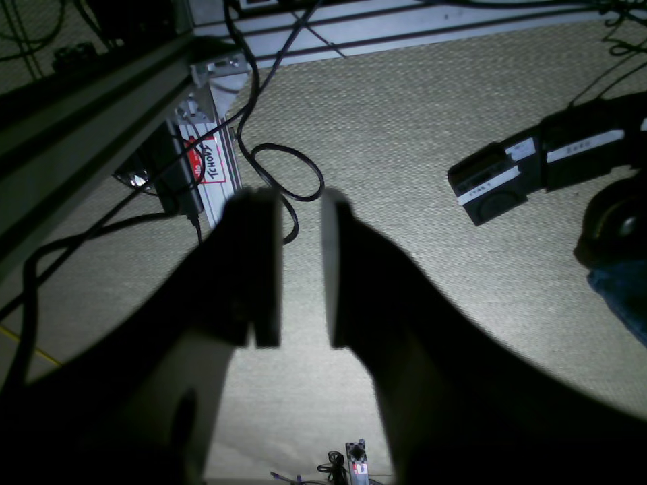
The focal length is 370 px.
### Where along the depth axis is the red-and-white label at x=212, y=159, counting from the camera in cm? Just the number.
59.1

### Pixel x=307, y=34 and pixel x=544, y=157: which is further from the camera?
pixel x=544, y=157

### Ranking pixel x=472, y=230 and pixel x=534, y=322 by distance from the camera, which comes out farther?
pixel x=534, y=322

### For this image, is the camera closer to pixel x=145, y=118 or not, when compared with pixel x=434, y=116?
yes

